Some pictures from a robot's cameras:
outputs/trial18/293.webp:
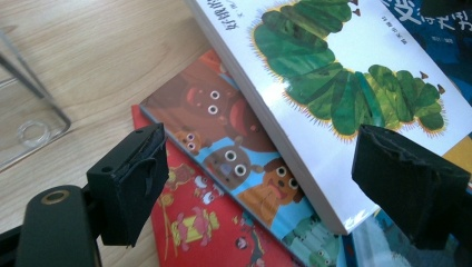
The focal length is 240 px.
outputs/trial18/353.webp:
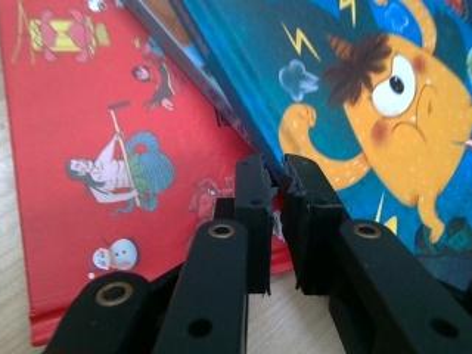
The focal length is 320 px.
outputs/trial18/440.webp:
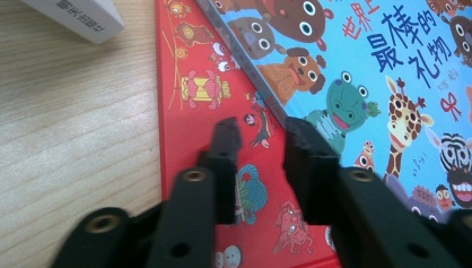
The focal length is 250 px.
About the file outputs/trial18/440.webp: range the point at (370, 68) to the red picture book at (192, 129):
124 millimeters.
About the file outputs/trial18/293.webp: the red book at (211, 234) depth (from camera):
131 millimeters.
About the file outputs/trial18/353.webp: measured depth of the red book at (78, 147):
107 millimeters.
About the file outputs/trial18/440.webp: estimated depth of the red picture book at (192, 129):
114 millimeters.
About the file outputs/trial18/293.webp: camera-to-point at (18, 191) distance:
126 millimeters.
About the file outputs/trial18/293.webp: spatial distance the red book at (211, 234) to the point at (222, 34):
112 millimeters.
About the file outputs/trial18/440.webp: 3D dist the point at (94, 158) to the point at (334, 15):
160 millimeters.
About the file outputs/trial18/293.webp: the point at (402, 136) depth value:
80 millimeters.
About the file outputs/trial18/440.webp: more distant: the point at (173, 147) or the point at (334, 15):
The point at (334, 15).
